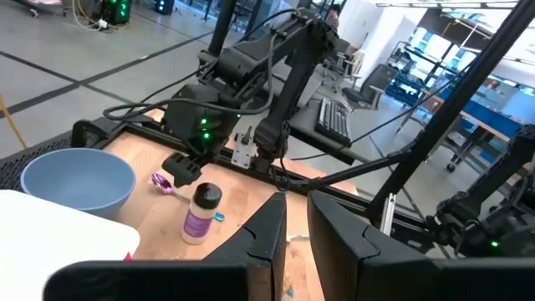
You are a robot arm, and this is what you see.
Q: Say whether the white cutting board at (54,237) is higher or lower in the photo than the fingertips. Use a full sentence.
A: The white cutting board at (54,237) is lower in the photo.
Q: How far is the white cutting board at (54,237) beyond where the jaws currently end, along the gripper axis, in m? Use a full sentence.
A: The remaining forward travel before the fingers are even with the white cutting board at (54,237) is 0.186m.
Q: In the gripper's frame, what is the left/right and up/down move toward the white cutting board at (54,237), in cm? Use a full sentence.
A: To center the white cutting board at (54,237) on the tool axis, the gripper moves 28.4cm left and 16.1cm down.
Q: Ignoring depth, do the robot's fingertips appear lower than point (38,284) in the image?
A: No.
